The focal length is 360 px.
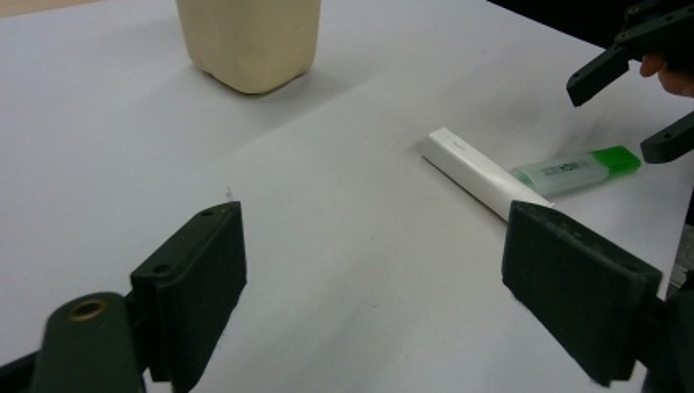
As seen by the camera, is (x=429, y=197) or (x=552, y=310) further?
(x=429, y=197)

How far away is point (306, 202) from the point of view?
0.215 metres

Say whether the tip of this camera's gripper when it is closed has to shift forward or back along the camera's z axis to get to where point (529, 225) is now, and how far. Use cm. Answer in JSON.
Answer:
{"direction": "back", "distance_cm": 2.6}

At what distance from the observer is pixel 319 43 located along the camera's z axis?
0.351m

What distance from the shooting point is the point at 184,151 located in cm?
22.7

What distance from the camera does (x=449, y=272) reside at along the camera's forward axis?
19.7 cm

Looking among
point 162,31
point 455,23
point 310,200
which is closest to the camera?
point 310,200

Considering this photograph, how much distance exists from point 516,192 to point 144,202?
216 millimetres

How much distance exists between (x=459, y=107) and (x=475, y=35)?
0.170 meters

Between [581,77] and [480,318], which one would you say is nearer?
[480,318]

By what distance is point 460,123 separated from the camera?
0.966 ft

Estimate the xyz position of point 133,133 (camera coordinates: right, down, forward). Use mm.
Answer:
(-140, -42, 231)

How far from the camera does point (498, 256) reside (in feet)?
0.686

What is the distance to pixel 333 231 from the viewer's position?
203mm

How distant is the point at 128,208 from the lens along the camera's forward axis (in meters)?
0.193

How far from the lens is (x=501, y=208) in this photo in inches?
8.63

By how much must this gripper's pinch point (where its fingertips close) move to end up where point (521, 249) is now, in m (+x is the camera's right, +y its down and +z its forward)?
(0.035, 0.006, -0.022)

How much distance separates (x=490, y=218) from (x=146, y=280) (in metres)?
0.209

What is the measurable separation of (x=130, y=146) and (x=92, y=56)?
11.9cm

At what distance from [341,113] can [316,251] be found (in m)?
0.128

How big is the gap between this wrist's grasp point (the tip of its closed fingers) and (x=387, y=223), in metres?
0.101

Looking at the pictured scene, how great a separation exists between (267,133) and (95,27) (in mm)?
205

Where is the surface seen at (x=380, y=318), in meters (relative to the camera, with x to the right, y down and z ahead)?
(0.016, 0.059, 0.173)

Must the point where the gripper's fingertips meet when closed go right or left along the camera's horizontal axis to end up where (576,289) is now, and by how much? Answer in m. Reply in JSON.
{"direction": "right", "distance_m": 0.039}

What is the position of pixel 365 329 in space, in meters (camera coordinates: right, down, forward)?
(0.009, 0.063, 0.168)

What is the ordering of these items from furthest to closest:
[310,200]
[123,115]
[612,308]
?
[123,115] > [310,200] > [612,308]
